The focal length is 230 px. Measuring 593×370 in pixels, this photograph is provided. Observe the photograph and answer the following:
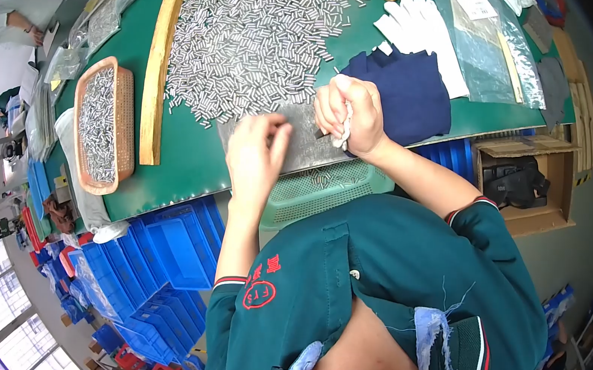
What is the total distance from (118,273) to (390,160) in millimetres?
1168

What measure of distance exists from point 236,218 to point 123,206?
0.359 metres

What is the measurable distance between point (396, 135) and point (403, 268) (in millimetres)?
169

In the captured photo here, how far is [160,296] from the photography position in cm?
128.9

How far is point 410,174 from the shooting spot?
0.844ft

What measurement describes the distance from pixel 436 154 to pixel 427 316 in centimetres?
73.8

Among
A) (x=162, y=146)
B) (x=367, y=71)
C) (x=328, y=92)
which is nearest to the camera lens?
(x=328, y=92)

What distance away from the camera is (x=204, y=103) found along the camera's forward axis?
34.5cm

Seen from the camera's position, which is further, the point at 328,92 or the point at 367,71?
the point at 367,71

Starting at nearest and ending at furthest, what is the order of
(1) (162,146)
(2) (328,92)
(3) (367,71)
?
(2) (328,92) < (3) (367,71) < (1) (162,146)

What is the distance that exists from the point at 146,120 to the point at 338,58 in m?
0.351

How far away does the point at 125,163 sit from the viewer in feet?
1.220

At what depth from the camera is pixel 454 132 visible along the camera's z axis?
281 mm

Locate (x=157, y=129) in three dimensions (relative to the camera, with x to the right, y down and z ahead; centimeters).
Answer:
(-25.8, -11.1, 36.7)

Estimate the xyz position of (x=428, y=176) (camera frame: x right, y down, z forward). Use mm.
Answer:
(167, -13, 257)

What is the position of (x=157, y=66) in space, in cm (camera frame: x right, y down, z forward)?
(-24.9, -22.7, 32.6)

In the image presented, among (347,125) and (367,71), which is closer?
(347,125)

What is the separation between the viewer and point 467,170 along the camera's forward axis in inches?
19.25

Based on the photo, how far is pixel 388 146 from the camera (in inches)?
9.87

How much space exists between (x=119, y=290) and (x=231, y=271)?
92.3cm

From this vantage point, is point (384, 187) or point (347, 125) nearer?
point (347, 125)

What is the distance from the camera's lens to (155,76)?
334 millimetres

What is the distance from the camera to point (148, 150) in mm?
366
